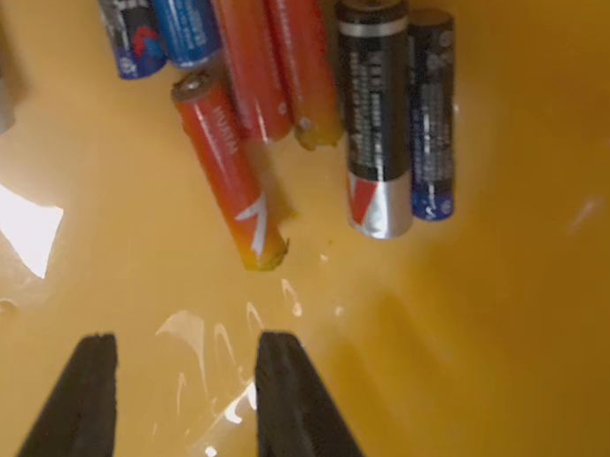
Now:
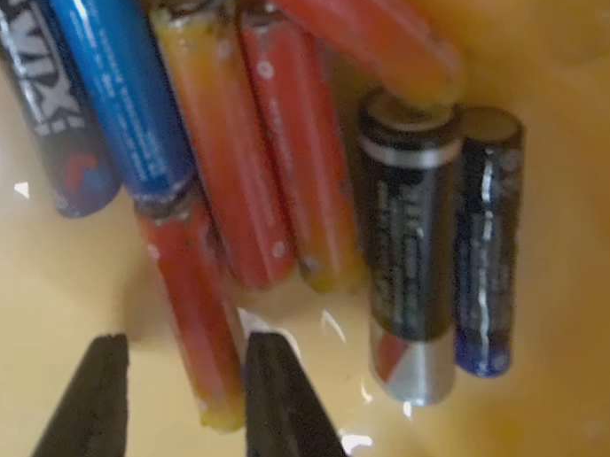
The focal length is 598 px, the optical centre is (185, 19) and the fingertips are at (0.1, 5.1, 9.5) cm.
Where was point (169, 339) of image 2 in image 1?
[199, 179]
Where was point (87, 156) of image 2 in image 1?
[149, 29]
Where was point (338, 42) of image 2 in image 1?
out of view
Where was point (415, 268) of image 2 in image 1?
[379, 119]
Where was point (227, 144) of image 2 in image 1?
[245, 24]
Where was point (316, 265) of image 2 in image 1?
[307, 124]
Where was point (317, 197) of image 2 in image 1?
[308, 67]
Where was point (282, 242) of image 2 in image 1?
[284, 103]
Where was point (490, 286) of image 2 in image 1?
[435, 143]
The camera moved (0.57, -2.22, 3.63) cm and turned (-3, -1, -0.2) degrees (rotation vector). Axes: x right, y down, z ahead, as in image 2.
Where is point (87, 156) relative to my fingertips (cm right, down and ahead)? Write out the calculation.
Same point in image 1: (149, 29)
Lens distortion: small
With the camera's turn undone = (149, 29) rotated by (3, 1, 0.2) degrees = (159, -2)
Parallax in y = -2 − 156 = -158 px
Pixels from centre = -2 − 19 = -21 px
Depth = (focal length × move down − pixels from centre × move ahead) ÷ parallax = (598 × (-2.22) − (-21) × 3.63) ÷ (-158) = (-1327.56 − (-76.23)) ÷ (-158) = -1251.33 ÷ (-158) = 7.9 cm
Right of the camera = (x − centre x) × depth ÷ focal length = (87 − 185) × 7.9 ÷ 598 = -1.3 cm
Down from the camera = (y − centre y) × depth ÷ focal length = (156 − 19) × 7.9 ÷ 598 = 1.8 cm
From the fingertips = (right, down, depth) − fingertips = (-1.3, 1.8, 7.9) − (0.1, 5.1, 9.5) = (-1.4, -3.3, -1.6) cm
Is that point where the fingertips would close? no
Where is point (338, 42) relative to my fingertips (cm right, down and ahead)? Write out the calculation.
Same point in image 1: out of view, so can't triangulate
Depth ≈ 7.6 cm
Right of the camera = (x − centre x) × depth ÷ focal length = (338 − 185) × 7.6 ÷ 598 = 1.9 cm
Down from the camera = (y − centre y) × depth ÷ focal length = (42 − 19) × 7.6 ÷ 598 = 0.3 cm
From the fingertips = (right, down, depth) − fingertips = (1.9, 0.3, 7.6) − (0.1, 5.1, 9.5) = (1.8, -4.8, -1.9) cm
Is that point where the fingertips would close? no
